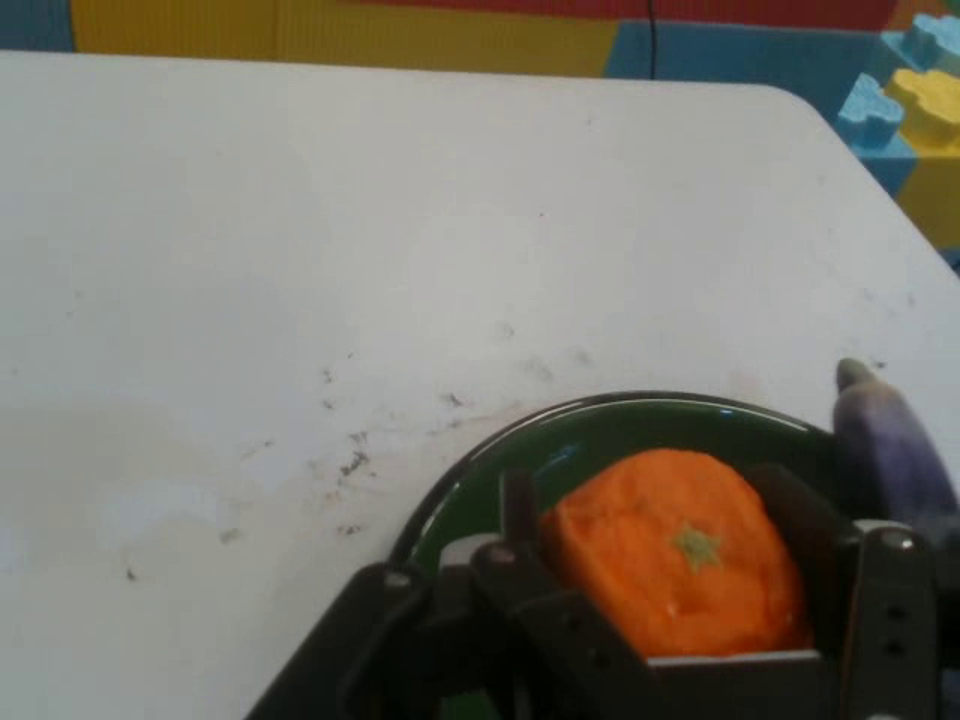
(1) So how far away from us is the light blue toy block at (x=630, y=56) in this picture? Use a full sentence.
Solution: The light blue toy block at (x=630, y=56) lies at roughly 847 mm from the camera.
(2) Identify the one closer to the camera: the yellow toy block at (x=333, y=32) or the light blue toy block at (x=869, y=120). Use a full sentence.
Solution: Of the yellow toy block at (x=333, y=32) and the light blue toy block at (x=869, y=120), the shallower in depth is the yellow toy block.
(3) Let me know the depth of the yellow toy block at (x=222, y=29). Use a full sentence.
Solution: Relative to the camera, the yellow toy block at (x=222, y=29) sits at a depth of 721 mm.
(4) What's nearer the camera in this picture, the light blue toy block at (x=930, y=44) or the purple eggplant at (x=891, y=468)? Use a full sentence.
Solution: Of the light blue toy block at (x=930, y=44) and the purple eggplant at (x=891, y=468), the lower depth value goes to the purple eggplant.
